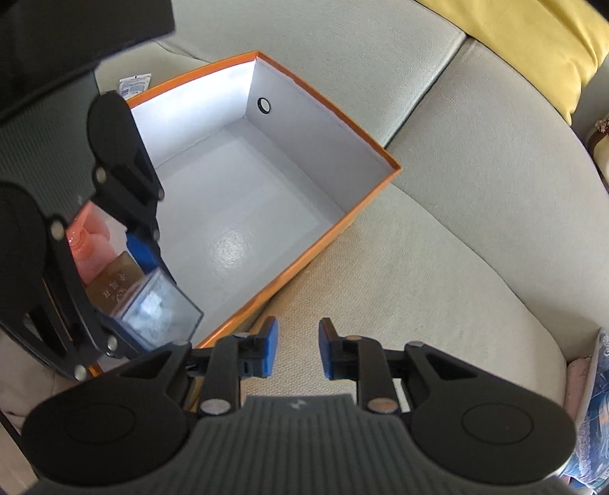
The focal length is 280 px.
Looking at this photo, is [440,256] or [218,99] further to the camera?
[440,256]

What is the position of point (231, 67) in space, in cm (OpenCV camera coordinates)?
(-8.0, -21.1, 26.0)

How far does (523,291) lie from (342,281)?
410 mm

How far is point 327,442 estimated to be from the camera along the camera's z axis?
44mm

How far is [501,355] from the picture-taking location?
351 mm

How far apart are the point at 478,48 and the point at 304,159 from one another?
35.5 centimetres

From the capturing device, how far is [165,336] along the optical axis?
0.529 ft

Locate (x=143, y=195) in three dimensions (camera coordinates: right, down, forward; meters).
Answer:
(-0.096, -0.037, 0.150)

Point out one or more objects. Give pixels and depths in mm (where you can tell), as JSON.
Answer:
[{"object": "yellow cushion", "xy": [533, 42]}, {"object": "cube", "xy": [160, 308]}, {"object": "gold box", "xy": [114, 284]}, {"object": "pink bottle", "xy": [90, 244]}, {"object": "pale sofa", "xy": [476, 213], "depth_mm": 418}, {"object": "orange box", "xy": [335, 232]}]

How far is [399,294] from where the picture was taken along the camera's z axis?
336mm

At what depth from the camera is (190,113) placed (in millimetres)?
277

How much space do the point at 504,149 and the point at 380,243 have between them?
27.0 cm

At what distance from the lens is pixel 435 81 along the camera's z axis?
13.89 inches

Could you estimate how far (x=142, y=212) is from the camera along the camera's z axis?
147 millimetres

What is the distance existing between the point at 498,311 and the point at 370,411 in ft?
1.528

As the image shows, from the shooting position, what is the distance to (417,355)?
8.1 cm

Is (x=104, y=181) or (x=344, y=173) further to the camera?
(x=344, y=173)

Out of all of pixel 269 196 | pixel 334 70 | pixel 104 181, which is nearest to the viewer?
pixel 104 181
